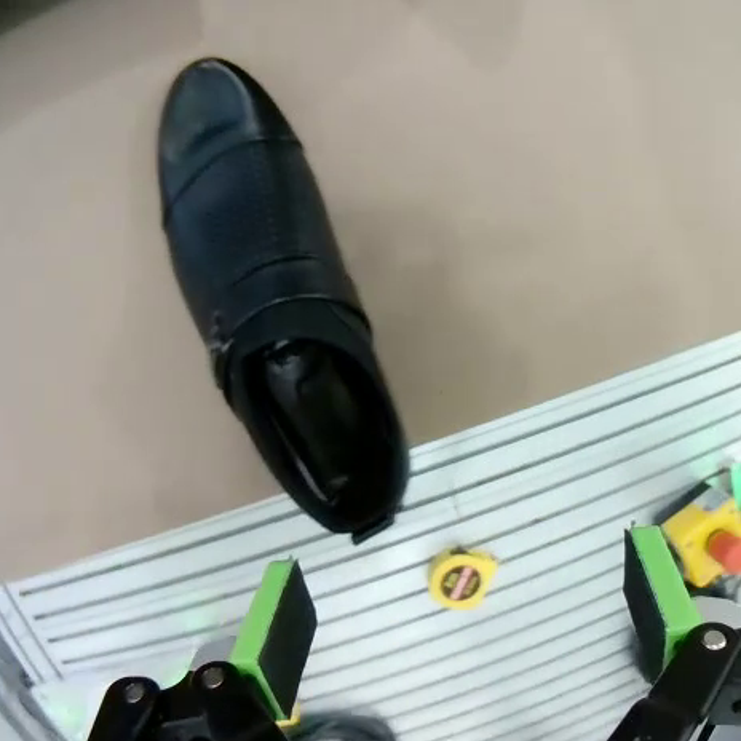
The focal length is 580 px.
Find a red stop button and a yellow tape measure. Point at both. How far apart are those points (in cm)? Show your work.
Red stop button: at (714, 543), depth ≈ 52.5 cm
Yellow tape measure: at (457, 577), depth ≈ 53.1 cm
Offset across the image ≈ 25.7 cm
Depth offset = 53.1 − 52.5 = 0.6 cm
Straight-line distance = √(offset across the image² + depth offset²) = √(25.7² + 0.6²) = 25.7 cm
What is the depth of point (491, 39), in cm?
31.7
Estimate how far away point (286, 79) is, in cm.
29.7
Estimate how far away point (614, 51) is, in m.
0.33
